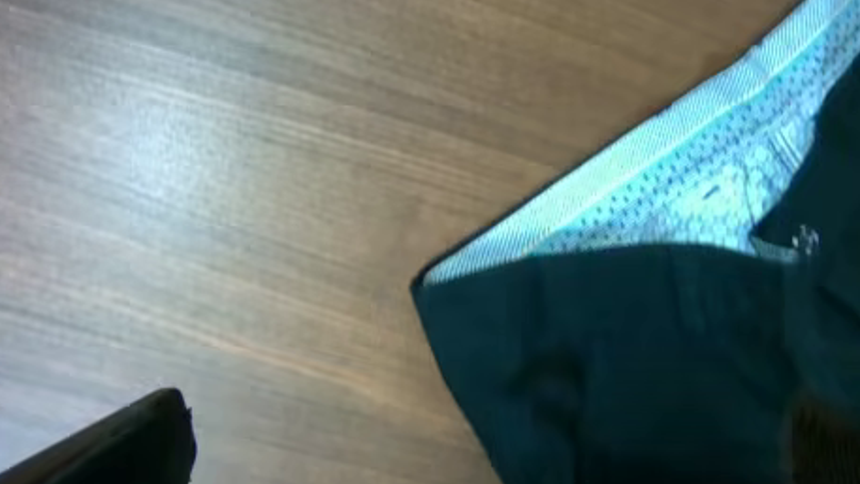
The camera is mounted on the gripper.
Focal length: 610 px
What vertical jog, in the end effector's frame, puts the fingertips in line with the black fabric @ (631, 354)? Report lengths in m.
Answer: down 0.129
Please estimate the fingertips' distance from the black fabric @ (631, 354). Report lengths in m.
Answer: 0.223
